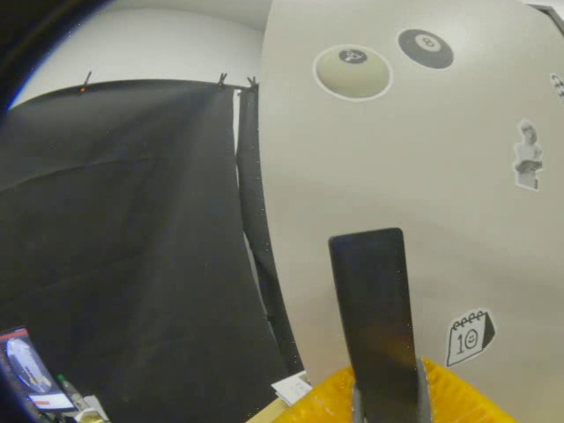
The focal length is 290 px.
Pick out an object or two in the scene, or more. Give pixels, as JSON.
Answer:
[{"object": "black billiard ball", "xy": [426, 48]}, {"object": "calendar sticker", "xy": [470, 337]}, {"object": "pale billiard ball", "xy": [352, 72]}, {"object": "shoe cabinet door", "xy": [434, 196]}]

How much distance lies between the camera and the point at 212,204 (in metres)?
1.006

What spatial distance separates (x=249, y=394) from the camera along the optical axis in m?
0.887

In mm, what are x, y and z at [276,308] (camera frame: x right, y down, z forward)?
(-37, 397, 1005)

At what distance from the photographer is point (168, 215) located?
36.67 inches

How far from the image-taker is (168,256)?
2.969 feet

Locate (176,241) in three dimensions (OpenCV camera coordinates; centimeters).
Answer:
(-36.1, 9.6, 92.7)

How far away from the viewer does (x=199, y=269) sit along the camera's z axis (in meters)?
0.942

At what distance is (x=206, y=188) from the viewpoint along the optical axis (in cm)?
100.9

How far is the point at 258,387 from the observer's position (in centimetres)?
91.0

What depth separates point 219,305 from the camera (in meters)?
0.940
